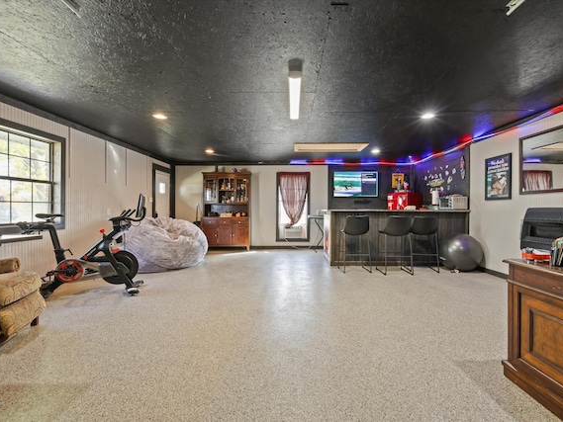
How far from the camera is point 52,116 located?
13.6 feet

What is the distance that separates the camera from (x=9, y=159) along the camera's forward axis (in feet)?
12.3

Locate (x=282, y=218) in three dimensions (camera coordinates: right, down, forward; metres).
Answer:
(0.04, 0.24, 8.05)

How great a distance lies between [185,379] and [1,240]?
1533 mm

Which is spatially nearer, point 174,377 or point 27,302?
point 174,377

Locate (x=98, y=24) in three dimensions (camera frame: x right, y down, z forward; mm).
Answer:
(-1370, -1404, 2060)

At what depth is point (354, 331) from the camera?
247 centimetres

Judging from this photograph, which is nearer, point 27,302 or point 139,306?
point 27,302

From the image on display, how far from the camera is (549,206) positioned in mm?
3568

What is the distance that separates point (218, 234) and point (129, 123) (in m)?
3.89

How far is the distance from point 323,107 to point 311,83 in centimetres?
74

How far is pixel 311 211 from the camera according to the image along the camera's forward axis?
7982mm

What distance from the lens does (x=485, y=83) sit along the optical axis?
286 cm

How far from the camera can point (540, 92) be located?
305 cm

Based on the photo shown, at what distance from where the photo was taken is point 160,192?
7.52 meters

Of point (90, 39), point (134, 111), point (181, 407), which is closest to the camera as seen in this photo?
point (181, 407)

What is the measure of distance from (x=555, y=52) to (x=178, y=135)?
5216 millimetres

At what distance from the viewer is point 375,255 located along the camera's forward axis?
5509 mm

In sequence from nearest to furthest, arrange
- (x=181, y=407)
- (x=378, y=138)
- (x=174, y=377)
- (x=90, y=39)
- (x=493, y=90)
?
1. (x=181, y=407)
2. (x=174, y=377)
3. (x=90, y=39)
4. (x=493, y=90)
5. (x=378, y=138)

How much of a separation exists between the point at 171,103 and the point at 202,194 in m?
4.75

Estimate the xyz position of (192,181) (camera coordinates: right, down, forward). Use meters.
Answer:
(-2.67, -0.90, 8.18)

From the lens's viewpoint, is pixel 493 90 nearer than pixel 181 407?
No

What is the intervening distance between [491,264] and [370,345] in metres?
3.87
